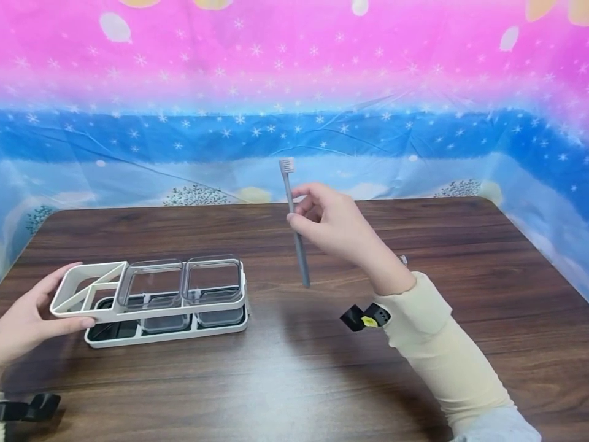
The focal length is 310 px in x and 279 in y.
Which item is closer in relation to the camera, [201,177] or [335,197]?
[335,197]

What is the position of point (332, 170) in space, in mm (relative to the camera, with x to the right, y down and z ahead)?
(82, -121, 670)

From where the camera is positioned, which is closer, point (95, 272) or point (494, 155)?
point (95, 272)

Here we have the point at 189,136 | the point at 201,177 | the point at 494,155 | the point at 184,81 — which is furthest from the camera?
the point at 494,155

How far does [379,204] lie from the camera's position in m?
0.726

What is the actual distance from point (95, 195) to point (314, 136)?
46.3 centimetres

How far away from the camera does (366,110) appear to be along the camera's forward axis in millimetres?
595

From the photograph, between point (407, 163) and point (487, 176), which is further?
point (487, 176)

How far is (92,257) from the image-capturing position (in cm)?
55.2

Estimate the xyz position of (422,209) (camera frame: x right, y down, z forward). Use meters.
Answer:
(0.297, -0.031, 0.721)

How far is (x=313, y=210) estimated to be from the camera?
15.07 inches

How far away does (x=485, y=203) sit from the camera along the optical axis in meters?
0.770

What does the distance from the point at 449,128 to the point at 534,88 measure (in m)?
0.189

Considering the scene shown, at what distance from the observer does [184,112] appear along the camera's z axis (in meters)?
0.525

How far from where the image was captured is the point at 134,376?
0.404 metres

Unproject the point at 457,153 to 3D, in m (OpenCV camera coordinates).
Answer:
(0.353, -0.163, 0.671)

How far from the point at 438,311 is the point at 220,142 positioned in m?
0.471

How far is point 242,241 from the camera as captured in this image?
1.967 feet

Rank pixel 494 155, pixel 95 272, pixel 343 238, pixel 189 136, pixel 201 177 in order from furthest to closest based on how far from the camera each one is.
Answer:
1. pixel 494 155
2. pixel 201 177
3. pixel 189 136
4. pixel 95 272
5. pixel 343 238

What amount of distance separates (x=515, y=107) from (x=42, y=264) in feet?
3.220

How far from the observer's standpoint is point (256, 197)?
26.69 inches

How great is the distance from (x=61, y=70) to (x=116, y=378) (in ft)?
1.648

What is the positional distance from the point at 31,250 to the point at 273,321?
473 millimetres
